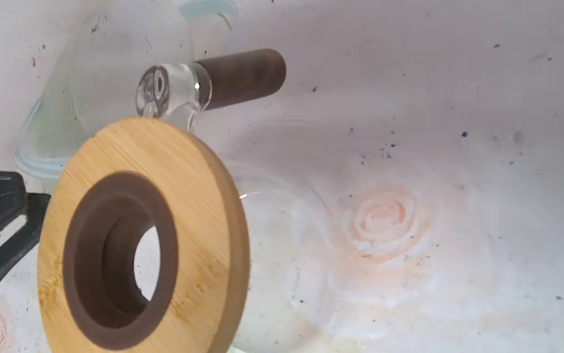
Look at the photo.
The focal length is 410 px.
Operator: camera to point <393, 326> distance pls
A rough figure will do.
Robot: Its depth is about 8 inches.
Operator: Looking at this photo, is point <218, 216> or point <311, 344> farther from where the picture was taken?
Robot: I think point <311, 344>.
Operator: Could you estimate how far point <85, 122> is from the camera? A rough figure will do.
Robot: Somewhere near 14 inches.
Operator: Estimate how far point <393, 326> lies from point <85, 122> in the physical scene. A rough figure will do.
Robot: It's about 11 inches.
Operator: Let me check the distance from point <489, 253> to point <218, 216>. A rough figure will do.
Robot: It comes to 5 inches.
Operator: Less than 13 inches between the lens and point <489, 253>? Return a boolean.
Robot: True
